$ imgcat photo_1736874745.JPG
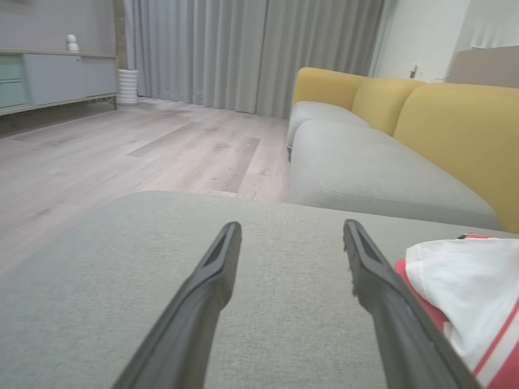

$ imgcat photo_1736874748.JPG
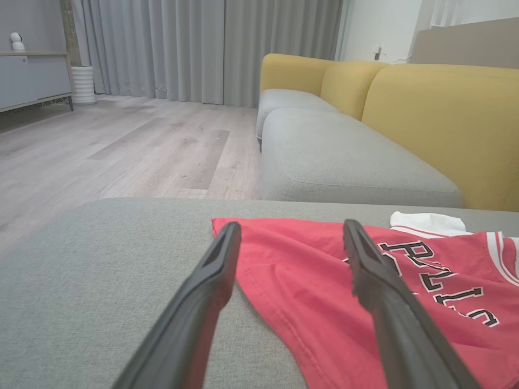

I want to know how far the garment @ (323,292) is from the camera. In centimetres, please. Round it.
Around 26 centimetres.
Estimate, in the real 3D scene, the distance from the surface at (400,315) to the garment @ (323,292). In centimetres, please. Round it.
It comes to 21 centimetres.
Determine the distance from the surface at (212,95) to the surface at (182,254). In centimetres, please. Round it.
About 364 centimetres.
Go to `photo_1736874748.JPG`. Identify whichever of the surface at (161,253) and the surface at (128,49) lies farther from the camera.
The more distant is the surface at (128,49).
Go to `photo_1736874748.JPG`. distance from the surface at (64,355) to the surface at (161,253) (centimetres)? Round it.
About 13 centimetres.
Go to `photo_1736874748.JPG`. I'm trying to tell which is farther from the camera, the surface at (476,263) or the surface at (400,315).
The surface at (476,263) is further.
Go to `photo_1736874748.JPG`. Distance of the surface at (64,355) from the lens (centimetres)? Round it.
That's 22 centimetres.
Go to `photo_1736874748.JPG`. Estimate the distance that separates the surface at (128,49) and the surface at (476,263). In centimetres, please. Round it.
Around 410 centimetres, point to point.
